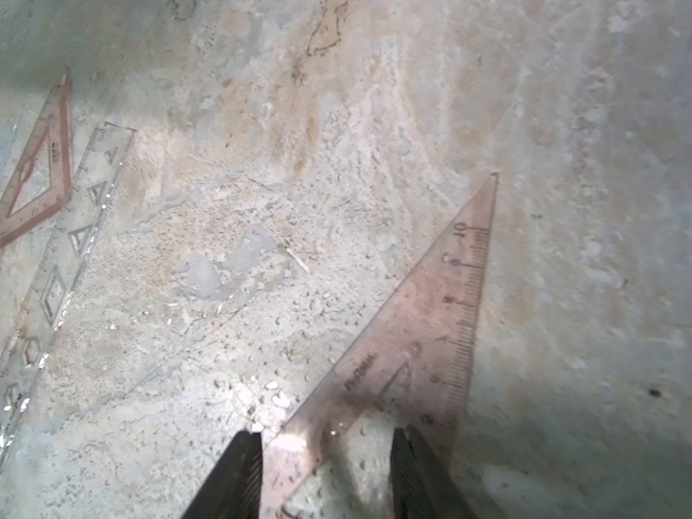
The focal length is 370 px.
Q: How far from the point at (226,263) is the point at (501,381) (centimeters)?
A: 9.3 centimeters
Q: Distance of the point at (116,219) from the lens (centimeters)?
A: 15.1 centimeters
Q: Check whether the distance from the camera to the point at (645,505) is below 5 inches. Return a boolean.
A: true
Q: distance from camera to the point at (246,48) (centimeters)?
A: 14.2 centimeters
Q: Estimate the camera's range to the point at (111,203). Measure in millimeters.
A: 154 millimeters
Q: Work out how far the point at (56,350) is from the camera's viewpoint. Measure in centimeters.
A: 15.2 centimeters
